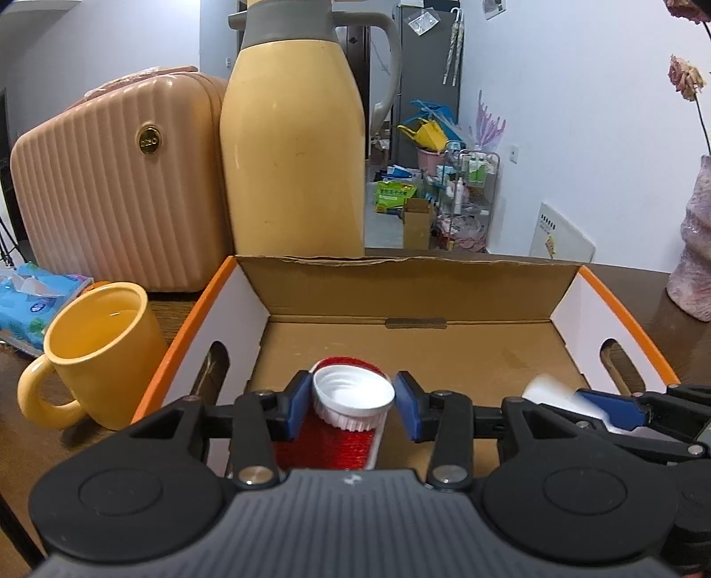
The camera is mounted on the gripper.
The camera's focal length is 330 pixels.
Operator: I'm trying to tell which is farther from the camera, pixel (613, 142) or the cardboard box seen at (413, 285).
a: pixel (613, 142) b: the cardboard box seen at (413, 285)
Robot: a
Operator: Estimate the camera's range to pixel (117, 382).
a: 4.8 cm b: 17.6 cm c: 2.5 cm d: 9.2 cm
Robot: b
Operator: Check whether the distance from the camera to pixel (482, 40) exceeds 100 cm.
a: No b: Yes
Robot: b
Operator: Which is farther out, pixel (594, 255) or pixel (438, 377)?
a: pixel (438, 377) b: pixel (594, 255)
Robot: b
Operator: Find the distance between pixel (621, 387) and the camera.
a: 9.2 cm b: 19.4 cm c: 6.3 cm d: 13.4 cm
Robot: b
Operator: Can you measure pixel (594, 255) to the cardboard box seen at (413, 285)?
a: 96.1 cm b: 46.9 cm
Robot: a
